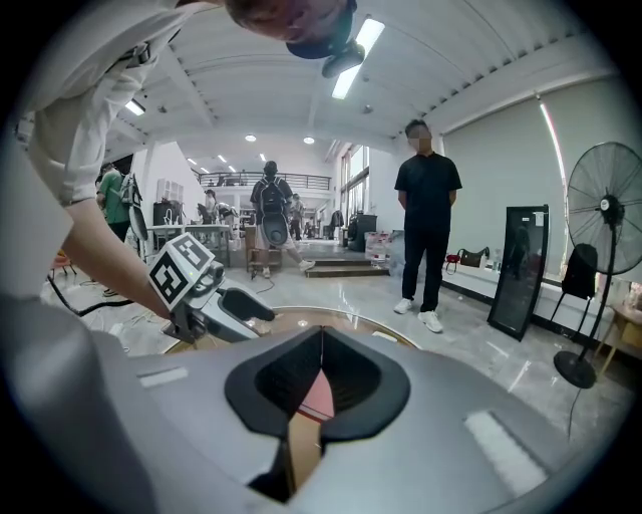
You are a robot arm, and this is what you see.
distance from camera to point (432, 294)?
107 centimeters
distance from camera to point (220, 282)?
22 centimeters
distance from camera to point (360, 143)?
264 centimeters
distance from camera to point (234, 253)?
257 centimeters
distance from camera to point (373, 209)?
381 centimeters
